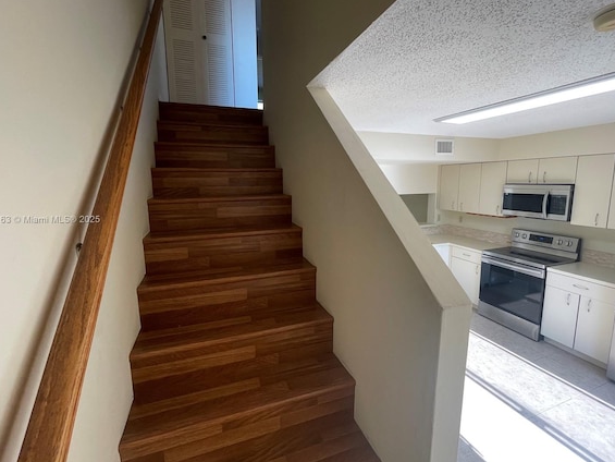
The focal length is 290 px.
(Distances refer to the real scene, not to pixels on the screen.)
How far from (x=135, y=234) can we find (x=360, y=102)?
5.50 feet

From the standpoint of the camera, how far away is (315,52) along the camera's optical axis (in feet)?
5.01

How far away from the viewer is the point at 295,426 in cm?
134

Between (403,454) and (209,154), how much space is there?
2.16 meters

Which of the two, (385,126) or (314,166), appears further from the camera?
(385,126)

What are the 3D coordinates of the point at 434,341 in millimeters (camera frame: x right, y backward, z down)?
(384, -888, 329)

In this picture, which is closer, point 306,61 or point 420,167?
point 306,61

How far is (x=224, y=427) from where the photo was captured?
1.24 meters

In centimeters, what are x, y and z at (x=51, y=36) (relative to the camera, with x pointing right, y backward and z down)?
(-63, -71, -48)

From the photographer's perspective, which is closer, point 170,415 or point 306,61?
point 170,415

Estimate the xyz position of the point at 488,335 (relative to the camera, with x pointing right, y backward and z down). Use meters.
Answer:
(2.19, -3.57, 1.25)

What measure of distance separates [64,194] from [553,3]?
1559mm

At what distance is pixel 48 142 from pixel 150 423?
110 cm

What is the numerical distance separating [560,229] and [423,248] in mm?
3744

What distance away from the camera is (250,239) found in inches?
71.2

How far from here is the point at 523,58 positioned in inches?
51.2

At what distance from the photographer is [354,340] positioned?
4.53 ft

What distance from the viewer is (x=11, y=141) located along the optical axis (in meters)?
0.56

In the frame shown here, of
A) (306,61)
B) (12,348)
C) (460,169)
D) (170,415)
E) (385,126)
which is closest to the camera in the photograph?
(12,348)

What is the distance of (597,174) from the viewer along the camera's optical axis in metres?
2.92

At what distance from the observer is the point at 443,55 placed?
1259 mm

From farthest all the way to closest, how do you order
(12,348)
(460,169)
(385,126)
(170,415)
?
(460,169), (385,126), (170,415), (12,348)

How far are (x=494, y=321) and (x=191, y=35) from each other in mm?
5141
